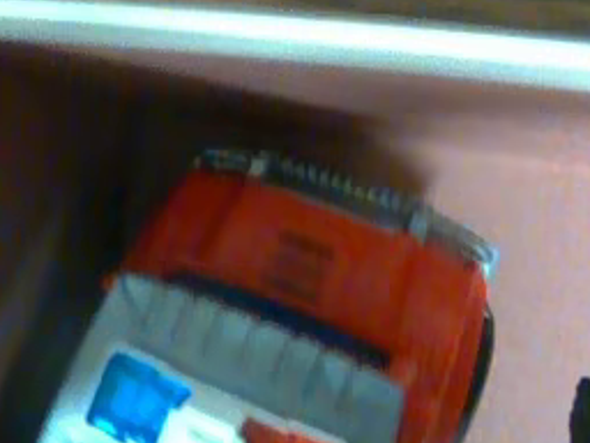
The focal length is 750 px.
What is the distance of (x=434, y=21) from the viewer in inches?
6.01

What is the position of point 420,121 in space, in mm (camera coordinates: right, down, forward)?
(20, -17, 124)

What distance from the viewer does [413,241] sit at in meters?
0.105

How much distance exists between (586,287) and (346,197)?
0.066 meters

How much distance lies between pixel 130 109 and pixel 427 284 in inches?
3.21

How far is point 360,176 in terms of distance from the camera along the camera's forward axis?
0.155 meters

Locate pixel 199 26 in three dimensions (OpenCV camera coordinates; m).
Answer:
(-0.009, -0.018, 0.067)

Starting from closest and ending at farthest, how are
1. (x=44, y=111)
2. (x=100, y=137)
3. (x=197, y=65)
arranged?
(x=197, y=65) → (x=44, y=111) → (x=100, y=137)

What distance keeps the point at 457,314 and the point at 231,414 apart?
0.109 ft

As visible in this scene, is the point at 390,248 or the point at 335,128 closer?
the point at 390,248

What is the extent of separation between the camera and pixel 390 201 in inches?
4.27

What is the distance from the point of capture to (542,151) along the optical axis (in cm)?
14.5

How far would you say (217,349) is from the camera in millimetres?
92

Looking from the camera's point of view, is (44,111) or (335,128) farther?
(335,128)

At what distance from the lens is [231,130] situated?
0.514ft

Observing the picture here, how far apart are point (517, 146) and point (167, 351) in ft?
0.276

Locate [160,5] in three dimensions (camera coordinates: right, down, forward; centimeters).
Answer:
(-3.0, -4.8, 16.2)

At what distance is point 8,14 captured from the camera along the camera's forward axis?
0.230 feet

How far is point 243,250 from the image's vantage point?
0.331 ft

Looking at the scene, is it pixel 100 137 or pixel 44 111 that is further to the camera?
pixel 100 137

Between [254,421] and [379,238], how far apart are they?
3.0 centimetres

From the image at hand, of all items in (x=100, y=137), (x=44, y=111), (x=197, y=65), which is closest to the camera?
(x=197, y=65)

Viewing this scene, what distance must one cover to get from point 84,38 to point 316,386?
0.048 m
